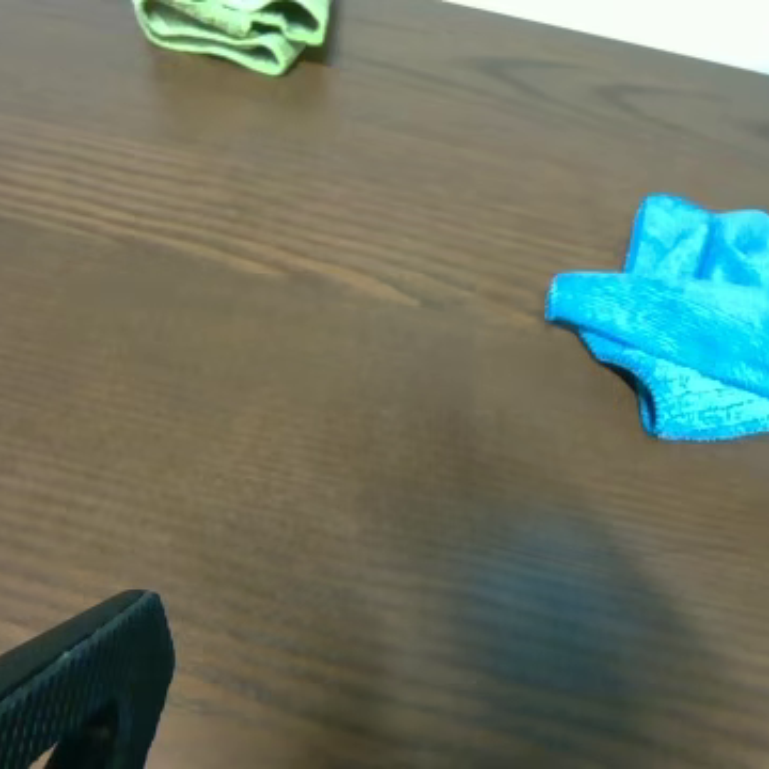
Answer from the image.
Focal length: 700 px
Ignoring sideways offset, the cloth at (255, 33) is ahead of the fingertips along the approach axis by 15.2 inches.
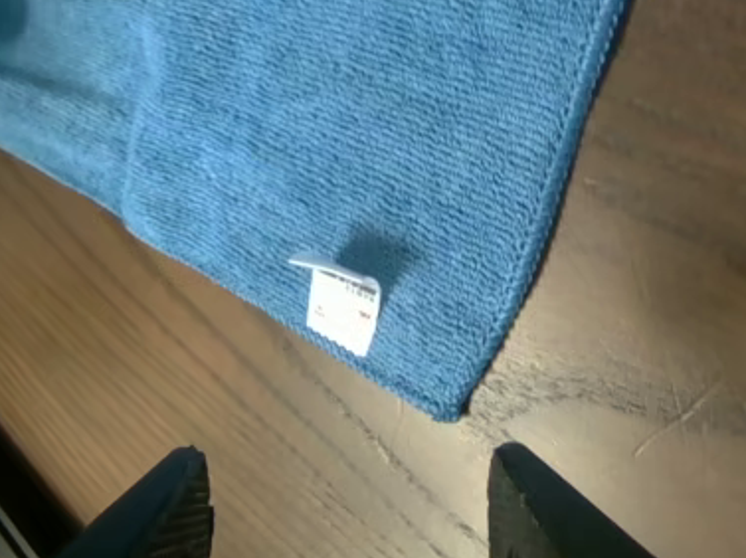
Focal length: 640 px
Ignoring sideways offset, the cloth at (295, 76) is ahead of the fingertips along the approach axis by 4.4 inches.
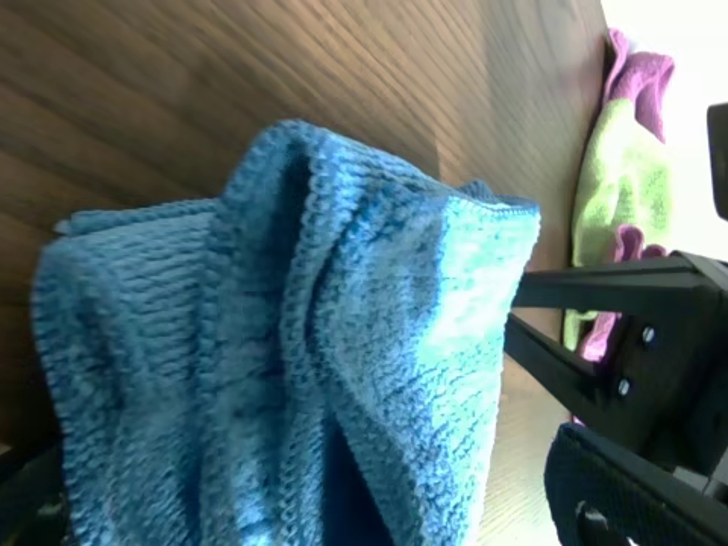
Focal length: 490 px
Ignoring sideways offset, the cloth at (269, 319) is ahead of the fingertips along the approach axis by 0.2 inches.
